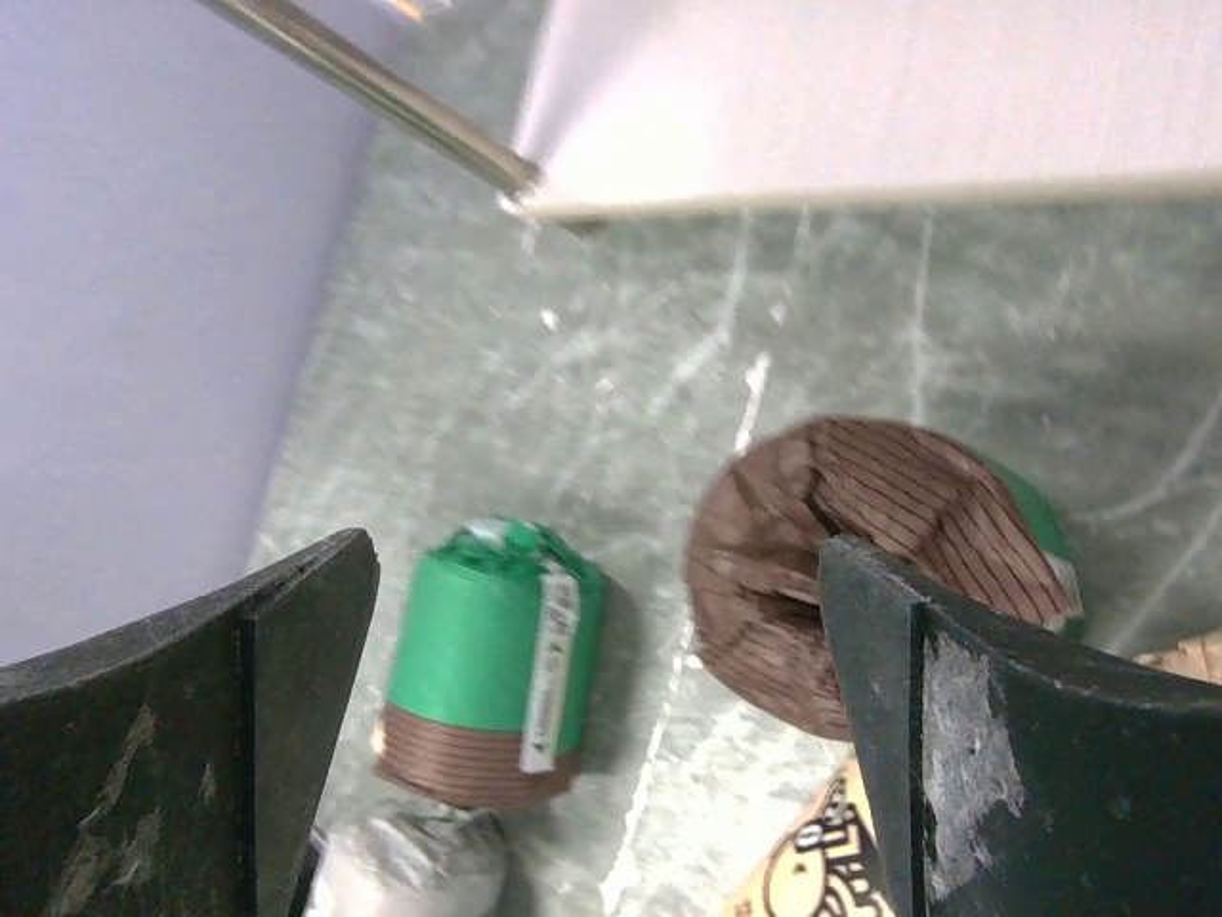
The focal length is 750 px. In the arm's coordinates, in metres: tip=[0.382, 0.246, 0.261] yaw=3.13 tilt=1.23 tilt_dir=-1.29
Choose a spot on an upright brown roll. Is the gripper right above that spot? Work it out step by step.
Upright brown roll: at (904, 490)
Where the gripper would land: (957, 597)
Error right in the picture ≈ 0.022 m (measured in the arm's xy plane; from this camera angle, the point appears left of the landing spot)
Error up in the picture ≈ 0.025 m
Picture right, in the arm's axes = (cos(yaw), sin(yaw)) = (cos(3.13), sin(3.13)) = (-1.000, 0.012)
Picture up, in the arm's axes = (-sin(yaw), cos(yaw)) = (-0.012, -1.000)
Move = error right × picture right + error up × picture up = 0.022 × (-1.000, 0.012) + 0.025 × (-0.012, -1.000) = (-0.022, -0.025) m
New position = tip + move = (0.382, 0.246) + (-0.022, -0.025) = (0.360, 0.221) m
Length of the move = √((-0.022)² + (-0.025)²) = 0.033 m
Lined up (within 0.02 m)? 0.033 ≥ 0.02, so no
